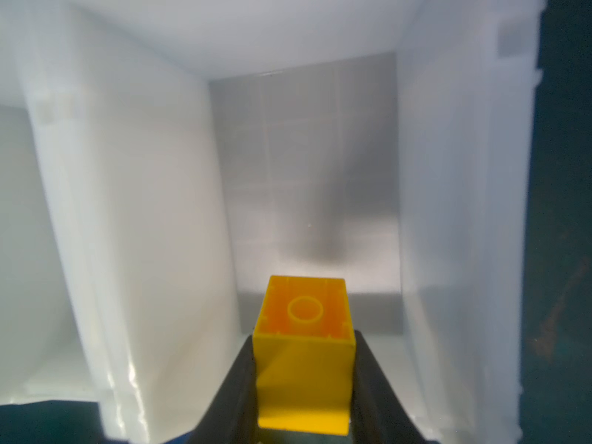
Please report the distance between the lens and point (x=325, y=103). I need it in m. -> approx. 0.13 meters
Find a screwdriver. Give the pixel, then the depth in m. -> no screwdriver visible
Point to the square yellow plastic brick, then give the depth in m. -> (x=303, y=369), 0.08 meters
